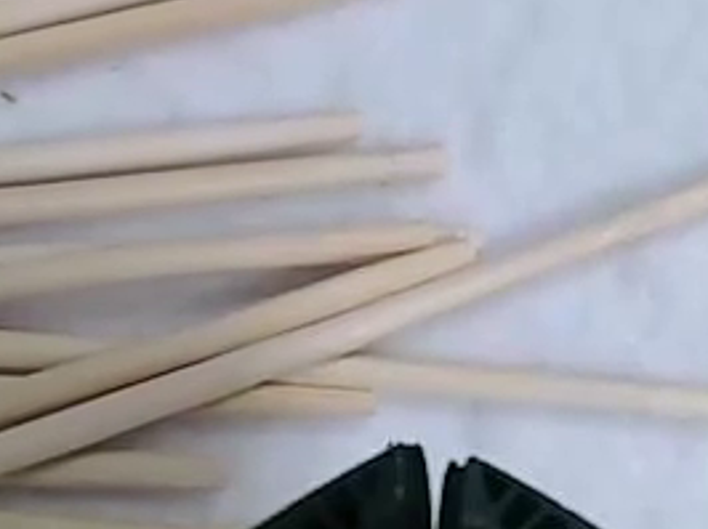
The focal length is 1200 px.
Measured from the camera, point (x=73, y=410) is one hundred seventy-five millimetres away.
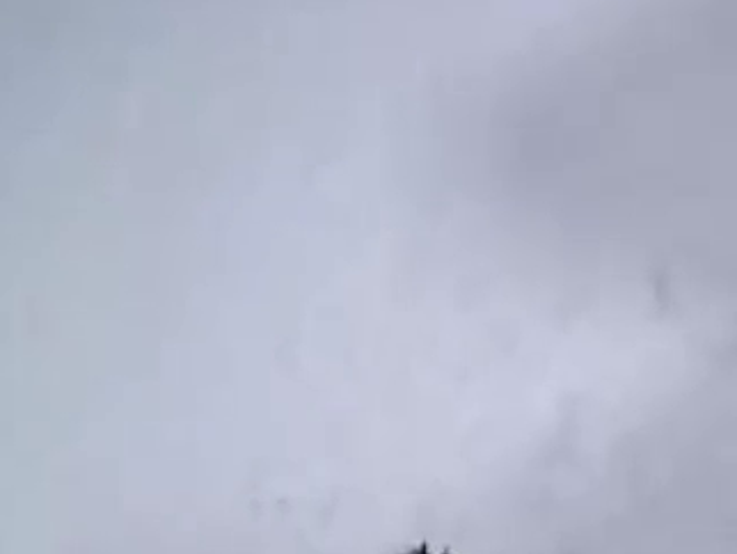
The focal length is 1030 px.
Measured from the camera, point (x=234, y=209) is three hundred nine millimetres away.
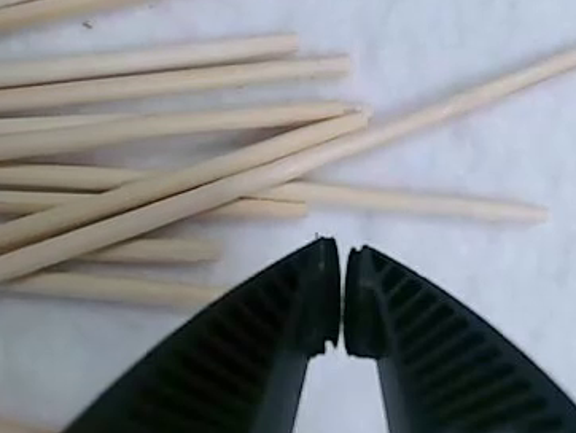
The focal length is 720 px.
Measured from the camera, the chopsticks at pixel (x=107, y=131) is one hundred eighty-one millimetres away.
